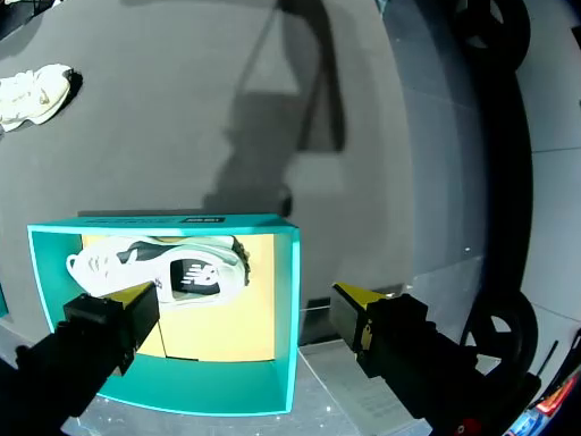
**Is distance camera to the spot at [389, 52] smaller than 90 cm? True or false?**
true

**What's the depth to the spot at [451, 150]? Use centimeters.**
79.7

**Please report the distance between the lens and the spot at [227, 36]. Use centimeters.**
33.6

**Depth to the spot at [264, 2], please. Use centimeters.**
33.9

**camera to the spot at [77, 143] distance pls
Use centimeters.**
29.8

**If you measured straight from the spot at [389, 52] to the spot at [227, 36] with a ruler, what would you get? Use centimeters.**
34.7

